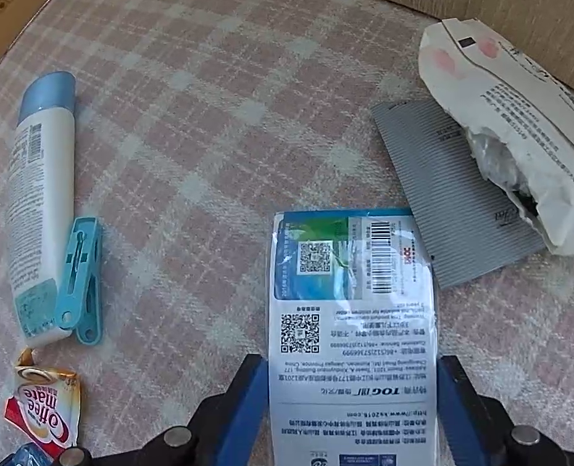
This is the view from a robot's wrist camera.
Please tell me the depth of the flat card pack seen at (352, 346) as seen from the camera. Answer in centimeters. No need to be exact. 12 cm
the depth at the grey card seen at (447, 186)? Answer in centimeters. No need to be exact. 12 cm
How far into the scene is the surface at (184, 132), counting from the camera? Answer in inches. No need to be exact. 7 in
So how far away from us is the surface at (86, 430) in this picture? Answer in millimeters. 145 mm
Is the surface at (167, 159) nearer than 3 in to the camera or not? nope
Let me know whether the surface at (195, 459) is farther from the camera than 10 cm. nope
